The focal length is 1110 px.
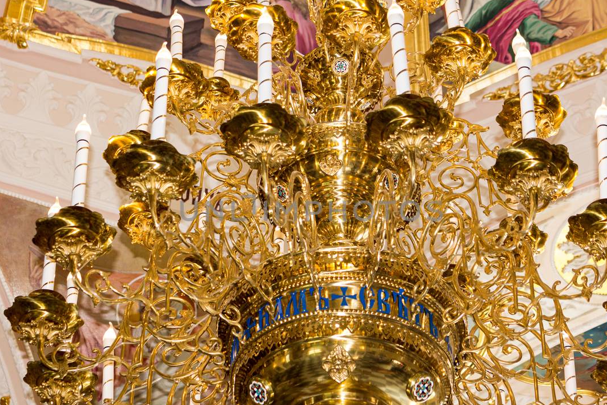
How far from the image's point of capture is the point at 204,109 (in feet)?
14.6

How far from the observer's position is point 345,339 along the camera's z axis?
3.48 meters

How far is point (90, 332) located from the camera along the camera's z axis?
22.9ft

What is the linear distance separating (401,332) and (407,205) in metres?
0.54

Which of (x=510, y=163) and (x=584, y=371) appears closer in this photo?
(x=510, y=163)

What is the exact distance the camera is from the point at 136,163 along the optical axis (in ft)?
10.9

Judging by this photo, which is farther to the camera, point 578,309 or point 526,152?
point 578,309

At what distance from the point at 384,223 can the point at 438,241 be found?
12.1ft

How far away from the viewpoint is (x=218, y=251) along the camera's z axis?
393 cm

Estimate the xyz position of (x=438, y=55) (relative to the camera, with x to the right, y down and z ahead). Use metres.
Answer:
(0.48, -0.53, 3.98)

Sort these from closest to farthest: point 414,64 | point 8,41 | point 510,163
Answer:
point 510,163, point 414,64, point 8,41

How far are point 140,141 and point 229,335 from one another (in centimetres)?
78

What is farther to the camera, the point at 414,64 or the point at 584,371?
the point at 584,371

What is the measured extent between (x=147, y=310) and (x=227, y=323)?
0.36 m

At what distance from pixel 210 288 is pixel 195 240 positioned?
18 centimetres

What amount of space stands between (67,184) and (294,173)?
367 cm

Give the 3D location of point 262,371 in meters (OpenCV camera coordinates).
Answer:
(-0.13, 0.54, 3.56)

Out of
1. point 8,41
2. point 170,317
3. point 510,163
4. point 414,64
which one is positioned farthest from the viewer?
point 8,41

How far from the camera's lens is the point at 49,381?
3763 millimetres

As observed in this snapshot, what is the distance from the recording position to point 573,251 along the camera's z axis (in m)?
7.15

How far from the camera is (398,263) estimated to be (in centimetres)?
364

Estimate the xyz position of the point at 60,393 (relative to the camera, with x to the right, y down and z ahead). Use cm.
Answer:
(-83, 65, 379)

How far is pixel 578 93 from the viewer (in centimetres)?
691
